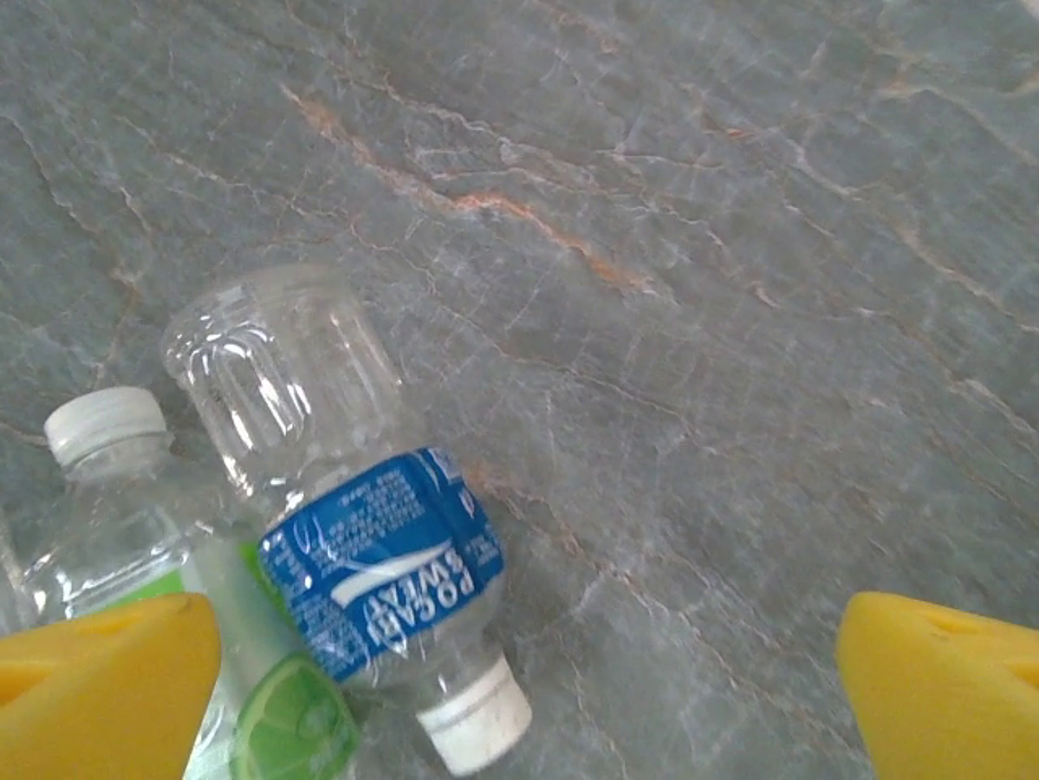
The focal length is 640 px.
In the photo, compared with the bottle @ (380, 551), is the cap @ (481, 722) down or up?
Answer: down
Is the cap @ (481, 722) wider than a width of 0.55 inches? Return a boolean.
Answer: True
